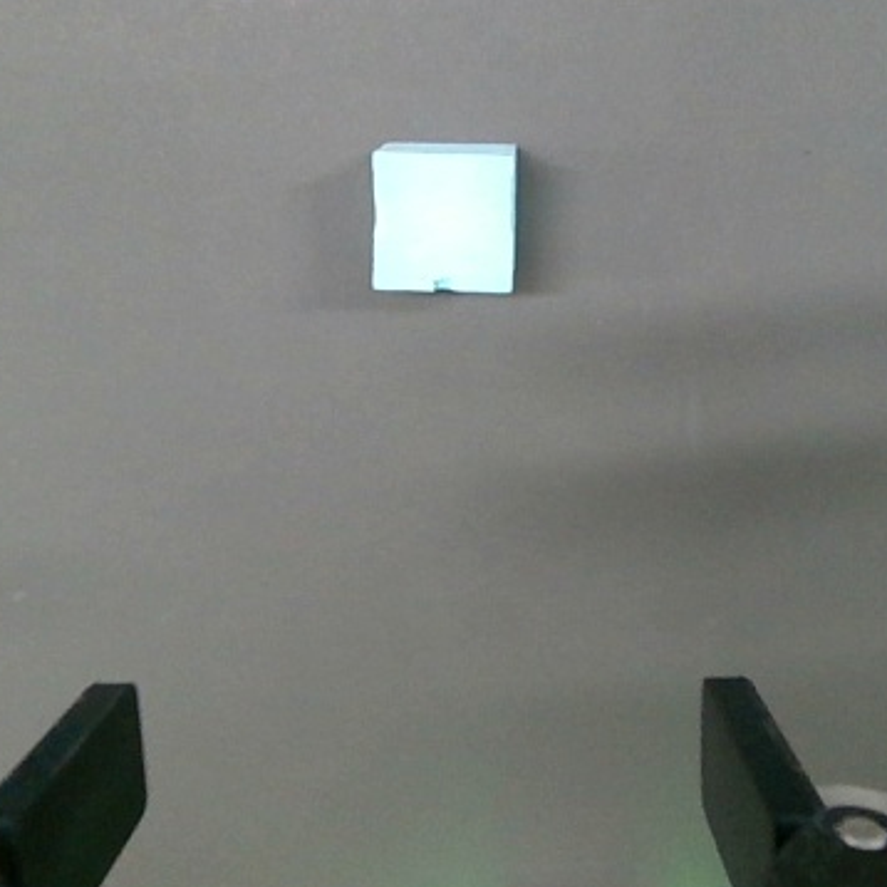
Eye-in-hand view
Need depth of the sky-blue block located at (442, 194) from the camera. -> About 0.412 meters from the camera.
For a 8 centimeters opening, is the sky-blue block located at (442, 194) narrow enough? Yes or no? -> yes
